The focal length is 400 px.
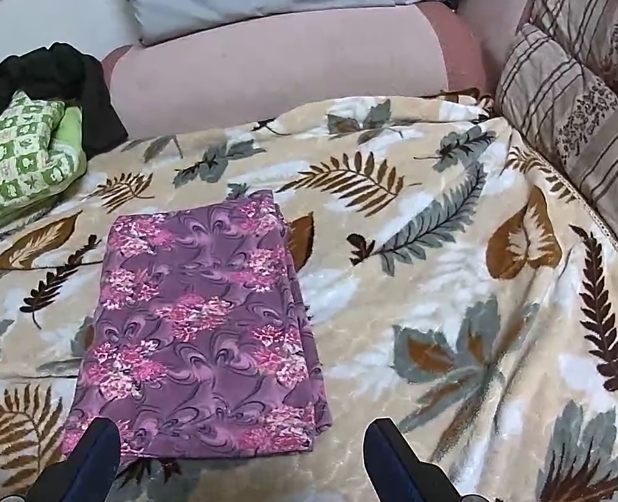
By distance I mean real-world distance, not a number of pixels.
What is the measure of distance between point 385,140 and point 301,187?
0.555ft

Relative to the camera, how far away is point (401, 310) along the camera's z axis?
369 mm

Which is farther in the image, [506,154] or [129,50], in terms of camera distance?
[129,50]

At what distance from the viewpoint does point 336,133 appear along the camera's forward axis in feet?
2.128

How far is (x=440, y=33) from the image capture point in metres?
0.676

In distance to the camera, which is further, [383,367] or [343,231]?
[343,231]

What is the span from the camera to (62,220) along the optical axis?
0.581m

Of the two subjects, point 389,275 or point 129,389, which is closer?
point 129,389

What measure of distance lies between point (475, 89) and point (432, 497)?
78.7cm

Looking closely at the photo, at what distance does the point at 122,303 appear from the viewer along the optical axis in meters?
0.362

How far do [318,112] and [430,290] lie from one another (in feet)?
1.341

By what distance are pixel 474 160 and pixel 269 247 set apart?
1.124 feet

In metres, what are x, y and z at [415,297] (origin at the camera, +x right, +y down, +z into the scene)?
(0.106, 0.042, 0.380)

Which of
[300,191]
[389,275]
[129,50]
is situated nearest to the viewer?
[389,275]

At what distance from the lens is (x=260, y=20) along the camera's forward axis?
2.251 ft

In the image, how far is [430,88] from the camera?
689mm

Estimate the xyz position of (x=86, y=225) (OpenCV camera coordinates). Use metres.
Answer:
(-0.350, -0.050, 0.561)

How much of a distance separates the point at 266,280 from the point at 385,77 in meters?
0.501

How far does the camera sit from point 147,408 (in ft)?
0.927

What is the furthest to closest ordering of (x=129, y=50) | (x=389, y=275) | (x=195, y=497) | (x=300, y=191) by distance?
1. (x=129, y=50)
2. (x=300, y=191)
3. (x=389, y=275)
4. (x=195, y=497)

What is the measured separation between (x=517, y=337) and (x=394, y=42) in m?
0.583

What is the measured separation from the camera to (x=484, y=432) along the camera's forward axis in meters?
0.257

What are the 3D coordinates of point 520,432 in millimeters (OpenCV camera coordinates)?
(169, 126, 250)
